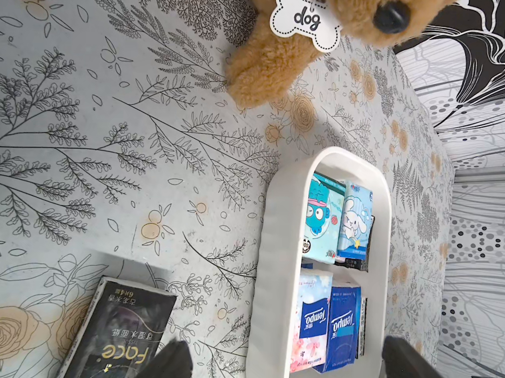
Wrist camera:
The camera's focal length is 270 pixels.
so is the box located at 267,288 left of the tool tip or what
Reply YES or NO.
YES.
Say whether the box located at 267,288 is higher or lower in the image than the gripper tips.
Higher.
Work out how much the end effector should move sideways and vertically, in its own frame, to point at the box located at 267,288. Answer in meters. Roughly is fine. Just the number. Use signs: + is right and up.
(-0.01, -0.09)
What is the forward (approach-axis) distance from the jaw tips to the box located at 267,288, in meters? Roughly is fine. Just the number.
0.12
